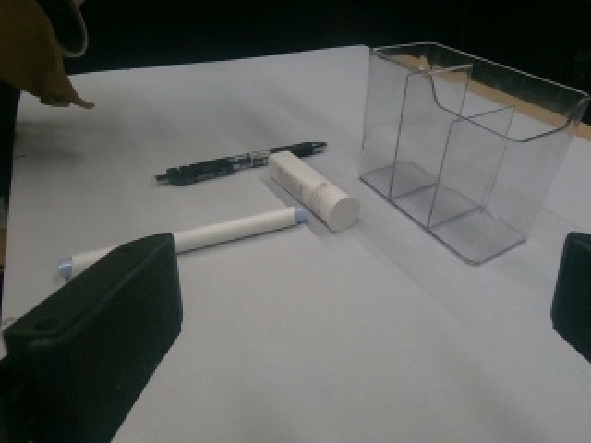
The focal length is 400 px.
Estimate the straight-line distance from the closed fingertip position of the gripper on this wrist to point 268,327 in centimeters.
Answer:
11.3

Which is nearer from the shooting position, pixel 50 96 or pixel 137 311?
pixel 137 311

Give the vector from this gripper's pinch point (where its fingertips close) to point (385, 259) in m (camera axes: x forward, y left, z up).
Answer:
(0.139, -0.040, -0.017)

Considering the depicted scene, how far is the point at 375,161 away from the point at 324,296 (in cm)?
12.2

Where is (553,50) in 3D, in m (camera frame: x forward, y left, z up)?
(1.314, -0.887, 0.589)

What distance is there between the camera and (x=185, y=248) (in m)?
0.251

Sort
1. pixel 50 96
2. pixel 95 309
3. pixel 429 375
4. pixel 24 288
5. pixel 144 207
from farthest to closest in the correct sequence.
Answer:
pixel 50 96
pixel 144 207
pixel 24 288
pixel 429 375
pixel 95 309

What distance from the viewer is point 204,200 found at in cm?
30.2

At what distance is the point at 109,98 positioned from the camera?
1.501ft

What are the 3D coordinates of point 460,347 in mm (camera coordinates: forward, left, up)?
(197, -84, -64)

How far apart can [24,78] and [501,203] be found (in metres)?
0.371

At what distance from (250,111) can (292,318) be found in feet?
0.937

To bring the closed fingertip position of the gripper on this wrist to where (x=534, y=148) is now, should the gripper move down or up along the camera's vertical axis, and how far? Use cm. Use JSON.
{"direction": "up", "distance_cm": 4.5}

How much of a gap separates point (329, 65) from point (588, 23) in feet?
5.438

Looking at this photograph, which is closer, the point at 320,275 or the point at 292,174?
the point at 320,275

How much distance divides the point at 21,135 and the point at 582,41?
2.044 m

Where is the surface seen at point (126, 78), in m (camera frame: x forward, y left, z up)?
(0.513, 0.209, 0.178)

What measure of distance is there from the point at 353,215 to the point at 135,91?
0.337 m

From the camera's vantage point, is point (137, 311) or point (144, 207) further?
point (144, 207)

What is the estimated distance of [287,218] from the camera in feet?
0.887

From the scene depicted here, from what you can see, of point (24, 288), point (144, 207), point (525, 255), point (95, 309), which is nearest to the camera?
point (95, 309)

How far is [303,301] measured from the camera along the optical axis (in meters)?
0.223

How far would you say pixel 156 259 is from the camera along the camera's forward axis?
0.081 metres

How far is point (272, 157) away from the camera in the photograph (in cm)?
31.6

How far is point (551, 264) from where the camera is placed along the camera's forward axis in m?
0.246

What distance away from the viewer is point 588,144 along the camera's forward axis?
38.3 cm

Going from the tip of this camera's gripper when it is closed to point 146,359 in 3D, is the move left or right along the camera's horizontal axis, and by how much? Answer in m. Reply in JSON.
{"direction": "left", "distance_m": 0.045}
